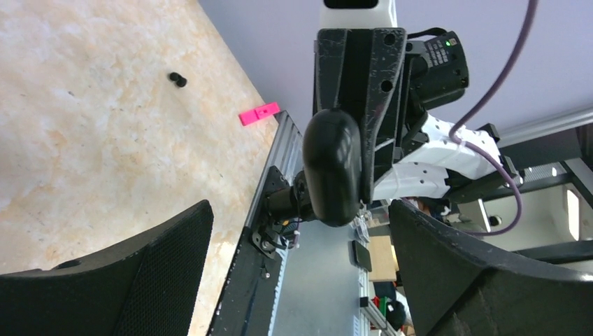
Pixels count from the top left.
Tell me the distance from the viewpoint to the black case at (331, 169). Answer in a sentence.
It's roughly 13.4 centimeters from the lens.
Please compute the straight-line distance between the black case at (331, 169) and the point at (219, 106). Tell me briefly.
About 47.6 centimeters.
I want to know how far the point at (412, 147) is from the camera. Answer in a sentence.
The depth is 36.7 centimeters.
Give the depth of the point at (358, 81) relative to the camera. Tell me briefly.
About 21.4 centimeters from the camera.
Guess how far the point at (290, 162) is from the lens. Tell me briefly.
75.5 centimeters.
